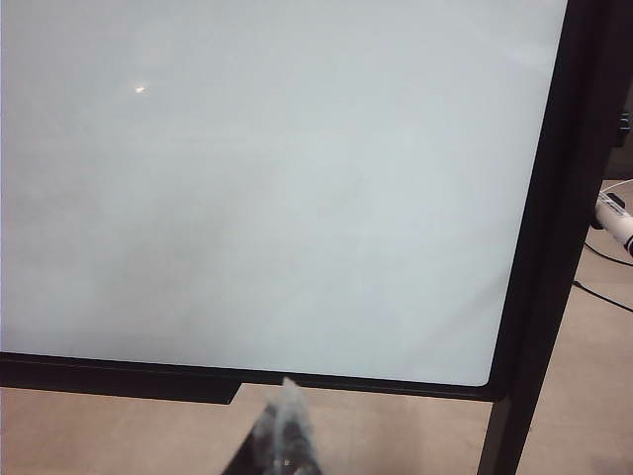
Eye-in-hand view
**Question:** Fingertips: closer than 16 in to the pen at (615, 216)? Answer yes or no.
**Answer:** yes

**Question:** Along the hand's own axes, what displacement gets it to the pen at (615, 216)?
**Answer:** 6.8 in to the right, then 1.7 in down, then 6.6 in forward

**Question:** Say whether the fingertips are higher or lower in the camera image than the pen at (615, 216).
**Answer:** lower

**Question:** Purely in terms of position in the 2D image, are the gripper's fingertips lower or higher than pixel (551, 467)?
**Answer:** higher

